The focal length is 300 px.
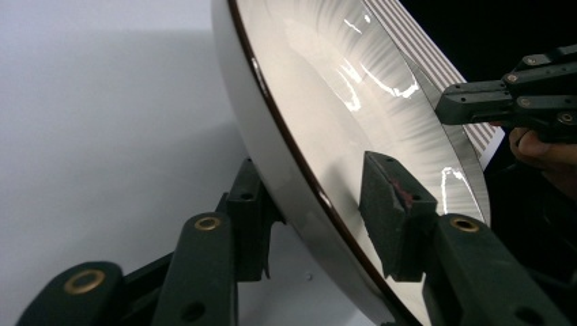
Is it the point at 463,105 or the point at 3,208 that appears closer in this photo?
the point at 3,208

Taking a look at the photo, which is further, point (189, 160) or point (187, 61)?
point (187, 61)

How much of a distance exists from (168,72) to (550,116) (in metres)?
0.229

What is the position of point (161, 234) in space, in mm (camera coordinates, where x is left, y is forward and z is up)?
(52, 120, -29)

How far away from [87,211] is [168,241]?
3.1 cm

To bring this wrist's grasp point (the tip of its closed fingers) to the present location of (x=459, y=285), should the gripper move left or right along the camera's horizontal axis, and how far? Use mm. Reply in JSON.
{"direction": "right", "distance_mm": 23}

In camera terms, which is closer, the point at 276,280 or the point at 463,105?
the point at 276,280

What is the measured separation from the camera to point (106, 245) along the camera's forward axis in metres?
0.108

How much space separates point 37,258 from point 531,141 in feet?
0.904

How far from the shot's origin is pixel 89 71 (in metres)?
0.136

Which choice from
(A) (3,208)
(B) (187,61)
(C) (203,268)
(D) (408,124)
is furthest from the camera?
(D) (408,124)

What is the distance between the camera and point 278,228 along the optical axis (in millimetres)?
150

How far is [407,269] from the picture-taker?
75 millimetres

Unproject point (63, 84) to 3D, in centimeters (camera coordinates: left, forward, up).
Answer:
(9.8, 12.7, 3.4)

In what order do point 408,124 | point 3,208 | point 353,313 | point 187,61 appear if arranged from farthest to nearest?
point 408,124 > point 187,61 > point 353,313 > point 3,208

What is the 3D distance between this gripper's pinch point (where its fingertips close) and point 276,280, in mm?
55

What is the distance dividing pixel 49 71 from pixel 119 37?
4.0cm

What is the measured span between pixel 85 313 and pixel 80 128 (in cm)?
10.1

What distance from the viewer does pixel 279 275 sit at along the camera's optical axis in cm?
13.9

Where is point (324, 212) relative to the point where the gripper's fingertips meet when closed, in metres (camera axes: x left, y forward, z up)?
(0.002, -0.047, -0.004)

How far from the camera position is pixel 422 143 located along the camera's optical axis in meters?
0.205

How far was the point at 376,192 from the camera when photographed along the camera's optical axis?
0.296ft

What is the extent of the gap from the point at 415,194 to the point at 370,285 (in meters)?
0.025

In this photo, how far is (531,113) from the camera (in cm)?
18.3

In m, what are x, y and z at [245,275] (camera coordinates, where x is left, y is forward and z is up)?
(0.011, 0.079, -0.030)

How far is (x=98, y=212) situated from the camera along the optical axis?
11.2cm

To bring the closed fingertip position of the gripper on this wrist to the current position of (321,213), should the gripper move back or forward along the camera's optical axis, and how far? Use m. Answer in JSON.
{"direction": "back", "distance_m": 0.047}
